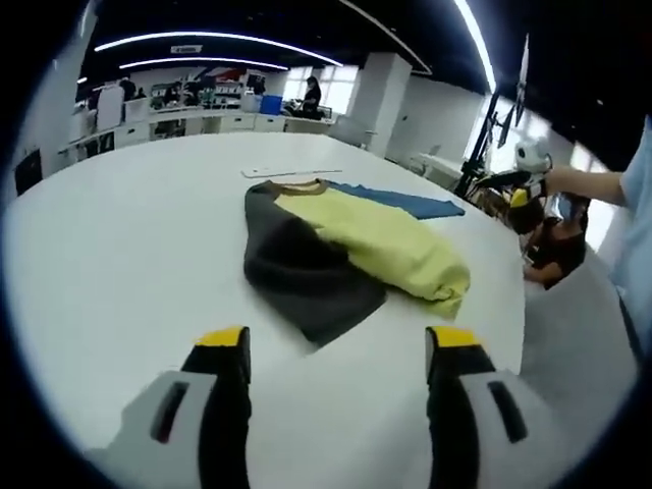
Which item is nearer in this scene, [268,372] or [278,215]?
[268,372]

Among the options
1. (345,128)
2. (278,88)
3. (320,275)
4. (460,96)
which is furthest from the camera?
(278,88)

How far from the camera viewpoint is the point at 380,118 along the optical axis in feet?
12.56

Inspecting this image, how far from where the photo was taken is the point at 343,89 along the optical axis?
480.0cm

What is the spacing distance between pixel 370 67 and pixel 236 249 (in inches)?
197.01

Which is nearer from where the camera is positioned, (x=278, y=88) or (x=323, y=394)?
(x=323, y=394)

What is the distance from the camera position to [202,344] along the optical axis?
7.9 cm

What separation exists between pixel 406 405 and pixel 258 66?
830.6 cm

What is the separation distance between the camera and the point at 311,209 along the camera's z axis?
347 mm

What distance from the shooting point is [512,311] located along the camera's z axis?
24.8 centimetres

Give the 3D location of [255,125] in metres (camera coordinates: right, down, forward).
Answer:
(-0.896, -1.257, 2.016)

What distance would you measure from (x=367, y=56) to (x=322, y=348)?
588.5 cm

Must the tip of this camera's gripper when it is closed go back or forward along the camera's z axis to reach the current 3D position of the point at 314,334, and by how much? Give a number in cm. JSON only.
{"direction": "forward", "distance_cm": 3.8}

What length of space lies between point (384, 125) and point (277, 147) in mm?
4095

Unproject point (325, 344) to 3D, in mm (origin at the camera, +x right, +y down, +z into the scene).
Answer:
(-9, 89, 166)

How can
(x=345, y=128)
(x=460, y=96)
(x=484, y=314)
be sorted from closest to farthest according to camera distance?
(x=484, y=314) < (x=345, y=128) < (x=460, y=96)

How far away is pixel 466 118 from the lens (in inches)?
141.96

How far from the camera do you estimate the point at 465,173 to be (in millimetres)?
921

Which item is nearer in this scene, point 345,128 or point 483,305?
point 483,305

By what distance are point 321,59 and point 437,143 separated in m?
4.15

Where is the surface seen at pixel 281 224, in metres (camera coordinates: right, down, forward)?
(-0.059, -0.016, 0.226)

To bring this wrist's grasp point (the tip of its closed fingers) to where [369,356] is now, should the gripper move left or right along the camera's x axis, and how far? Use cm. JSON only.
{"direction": "right", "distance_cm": 3.1}

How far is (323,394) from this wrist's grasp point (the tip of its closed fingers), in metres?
0.07

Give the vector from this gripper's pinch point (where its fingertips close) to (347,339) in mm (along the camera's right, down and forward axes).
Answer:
(13, 38, 51)

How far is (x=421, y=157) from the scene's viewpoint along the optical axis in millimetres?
2187

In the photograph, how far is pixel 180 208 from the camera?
273mm

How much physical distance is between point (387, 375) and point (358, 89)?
503.6cm
